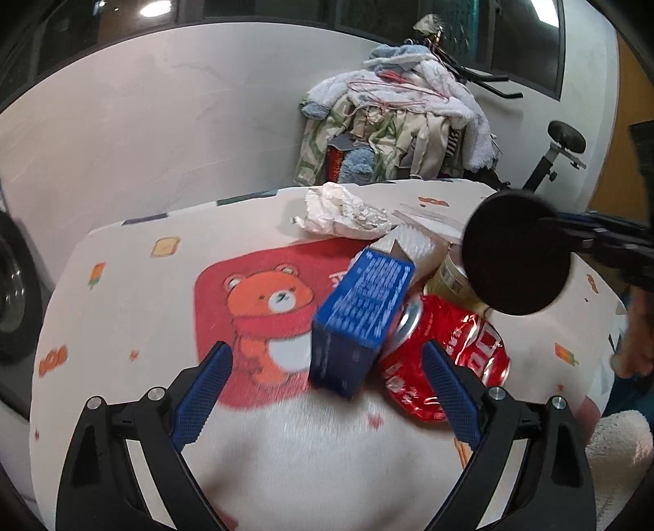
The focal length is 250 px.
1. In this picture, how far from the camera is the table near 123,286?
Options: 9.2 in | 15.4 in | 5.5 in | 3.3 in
9.2 in
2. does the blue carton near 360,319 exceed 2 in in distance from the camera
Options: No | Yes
Yes
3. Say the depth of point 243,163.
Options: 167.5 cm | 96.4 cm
96.4 cm
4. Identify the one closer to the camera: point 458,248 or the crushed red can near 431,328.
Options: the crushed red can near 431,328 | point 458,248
the crushed red can near 431,328
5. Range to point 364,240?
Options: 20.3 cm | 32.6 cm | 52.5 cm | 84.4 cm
32.6 cm
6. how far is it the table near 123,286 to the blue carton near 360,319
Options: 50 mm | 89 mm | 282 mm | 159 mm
282 mm
